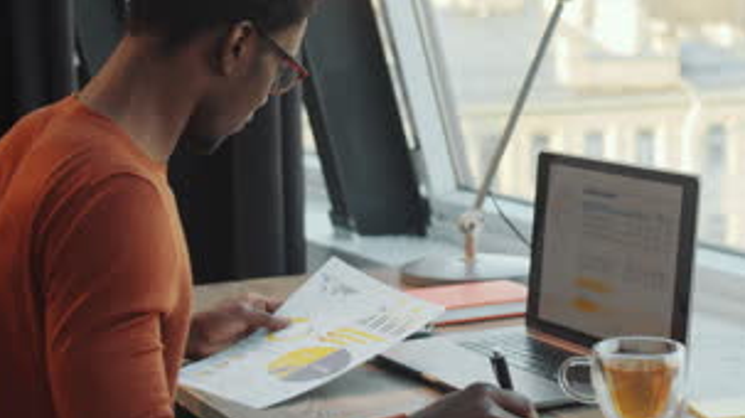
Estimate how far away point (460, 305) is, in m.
2.38
